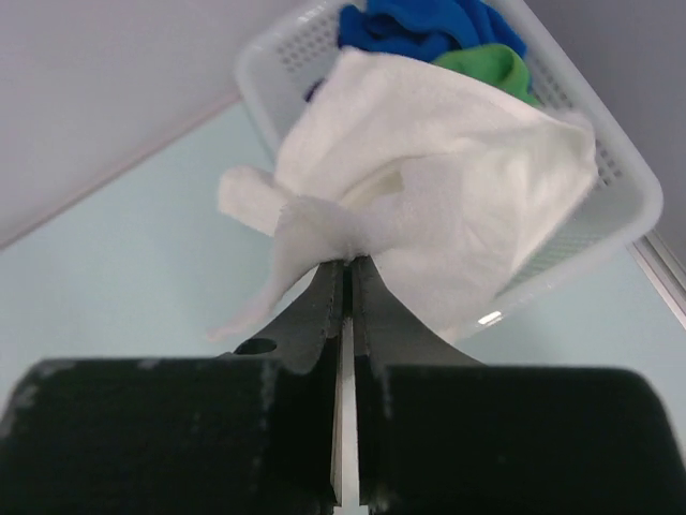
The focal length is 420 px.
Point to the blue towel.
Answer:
(418, 24)

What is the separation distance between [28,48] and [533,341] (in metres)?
0.53

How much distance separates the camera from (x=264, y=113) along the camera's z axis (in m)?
0.44

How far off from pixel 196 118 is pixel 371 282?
1.530 ft

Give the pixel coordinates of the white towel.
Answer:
(429, 182)

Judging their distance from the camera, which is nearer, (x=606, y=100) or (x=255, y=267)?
(x=606, y=100)

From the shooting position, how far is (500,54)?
1.210 ft

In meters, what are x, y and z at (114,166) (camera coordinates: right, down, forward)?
(-0.284, -0.113, 0.505)

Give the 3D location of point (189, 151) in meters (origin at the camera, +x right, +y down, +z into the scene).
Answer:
(-0.209, -0.143, 0.550)

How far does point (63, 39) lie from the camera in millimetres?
354

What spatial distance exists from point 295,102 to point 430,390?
18.40 inches

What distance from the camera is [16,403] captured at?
1.46 inches

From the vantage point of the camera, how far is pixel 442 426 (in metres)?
0.04

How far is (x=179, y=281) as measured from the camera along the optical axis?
0.51m

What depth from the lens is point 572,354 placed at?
42.1 cm

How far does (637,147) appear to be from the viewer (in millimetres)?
383

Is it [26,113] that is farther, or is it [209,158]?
[209,158]

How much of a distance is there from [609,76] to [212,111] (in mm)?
422
